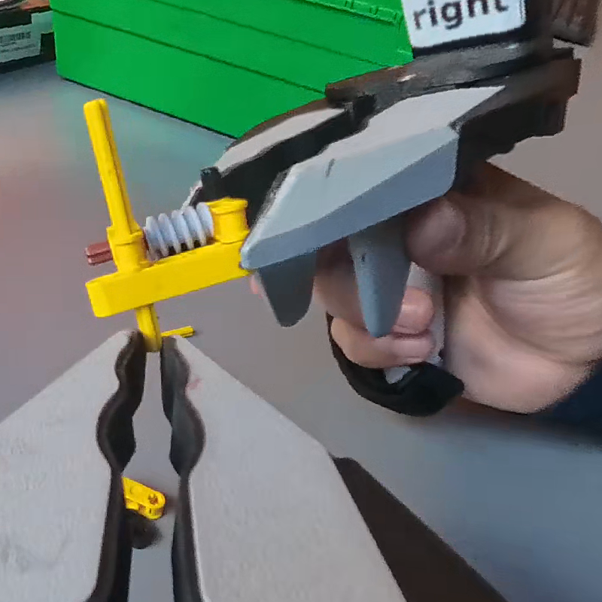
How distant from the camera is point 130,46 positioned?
0.491m

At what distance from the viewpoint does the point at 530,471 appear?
28.5 cm

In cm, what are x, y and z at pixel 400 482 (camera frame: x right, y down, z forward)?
(3.8, 7.6, 25.8)

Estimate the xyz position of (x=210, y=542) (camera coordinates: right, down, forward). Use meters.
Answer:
(-0.012, 0.032, 0.076)

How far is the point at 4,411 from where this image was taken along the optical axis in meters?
0.225

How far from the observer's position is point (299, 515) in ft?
0.274

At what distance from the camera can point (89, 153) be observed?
1.403ft

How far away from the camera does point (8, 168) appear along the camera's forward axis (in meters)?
0.383

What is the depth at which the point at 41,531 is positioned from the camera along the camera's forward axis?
7.2cm

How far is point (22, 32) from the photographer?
513 mm

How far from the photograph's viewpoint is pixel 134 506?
8.03 inches

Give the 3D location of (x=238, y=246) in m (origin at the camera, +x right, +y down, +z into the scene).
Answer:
(-0.016, -0.012, 0.142)
